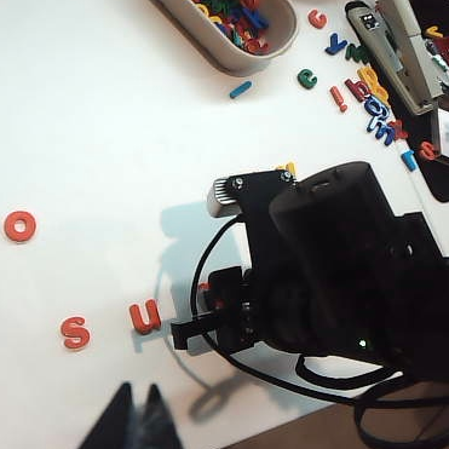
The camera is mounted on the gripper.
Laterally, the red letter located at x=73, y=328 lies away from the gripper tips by 8.5 centimeters to the left.
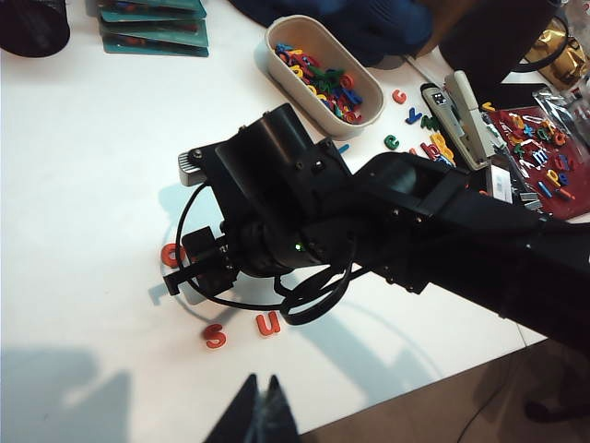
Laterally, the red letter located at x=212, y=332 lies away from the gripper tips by 8.5 centimeters to the left.
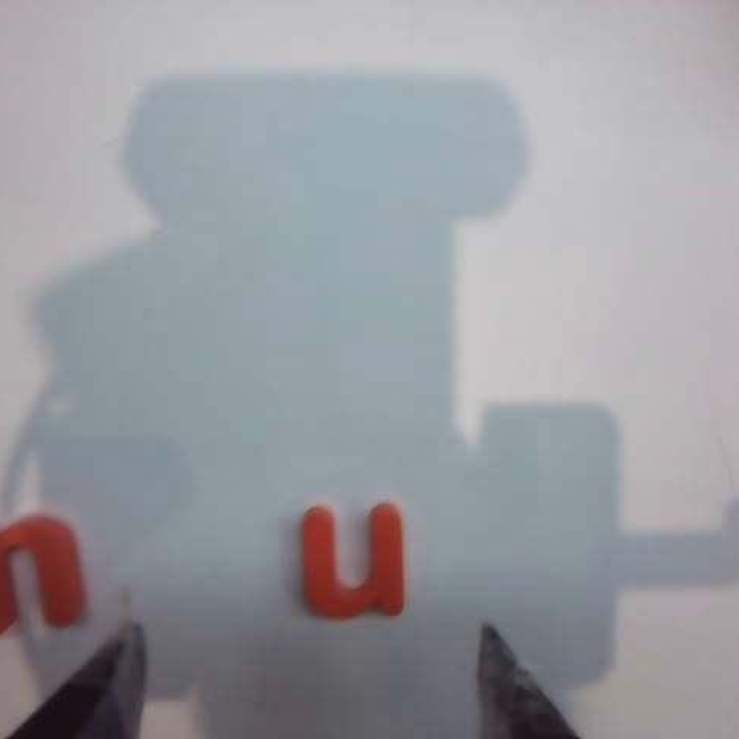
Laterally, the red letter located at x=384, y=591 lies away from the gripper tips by 1.0 centimeters to the right.
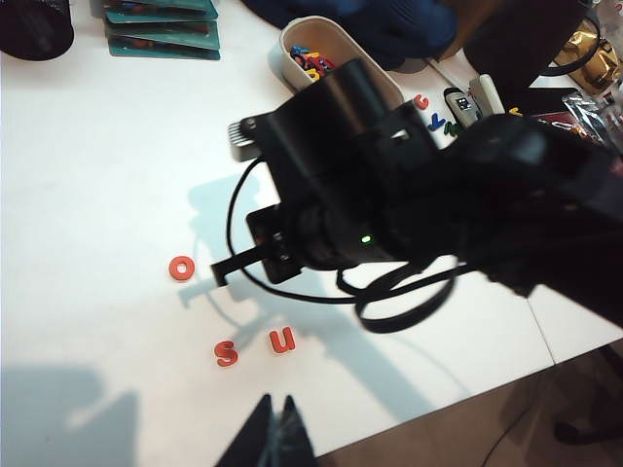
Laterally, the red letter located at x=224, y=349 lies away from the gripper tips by 8.5 centimeters to the left.
